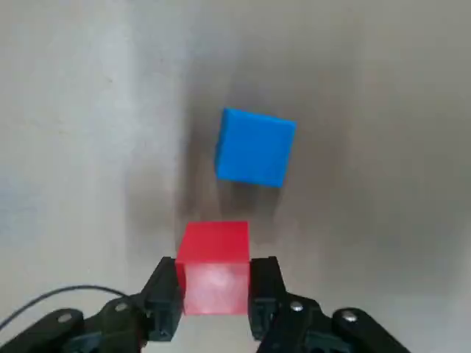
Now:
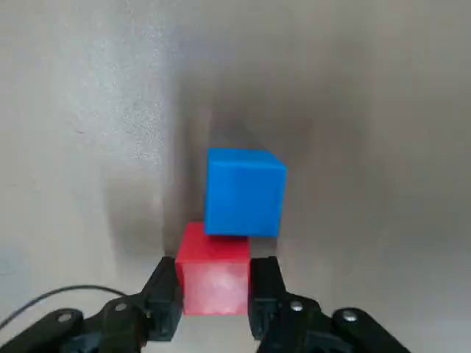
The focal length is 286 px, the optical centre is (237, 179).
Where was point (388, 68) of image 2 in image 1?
[390, 53]
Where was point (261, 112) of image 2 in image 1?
[275, 79]
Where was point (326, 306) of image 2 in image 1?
[315, 271]
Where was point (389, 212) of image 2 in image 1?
[379, 186]
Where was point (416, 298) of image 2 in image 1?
[396, 272]
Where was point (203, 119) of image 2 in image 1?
[223, 80]
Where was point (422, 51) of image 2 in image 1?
[419, 41]
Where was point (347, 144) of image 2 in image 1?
[348, 118]
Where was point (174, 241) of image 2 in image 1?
[183, 193]
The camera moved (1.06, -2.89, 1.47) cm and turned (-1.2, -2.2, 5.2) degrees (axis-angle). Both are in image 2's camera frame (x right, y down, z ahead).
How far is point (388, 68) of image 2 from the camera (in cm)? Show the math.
Same point in image 1: (390, 53)
Lens distortion: small
Corrected for the turn = (390, 53) rotated by (1.2, 2.2, -5.2) degrees = (393, 29)
Disparity in y = 29 − 68 = -39 px
Pixels from centre = 29 − 179 = -150 px
Depth = (focal length × move down − pixels from centre × move ahead) / disparity = (286 × (-2.89) − (-150) × 1.47) / (-39) = (-826.54 − (-220.5)) / (-39) = -606.04 / (-39) = 15.5 cm
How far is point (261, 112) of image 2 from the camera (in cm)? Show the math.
Same point in image 1: (275, 79)
Lens distortion: small
Corrected for the turn = (275, 79) rotated by (1.2, 2.2, -5.2) degrees = (277, 68)
Disparity in y = 68 − 112 = -44 px
Pixels from centre = 68 − 179 = -111 px
Depth = (focal length × move down − pixels from centre × move ahead) / disparity = (286 × (-2.89) − (-111) × 1.47) / (-44) = (-826.54 − (-163.17)) / (-44) = -663.37 / (-44) = 15.1 cm
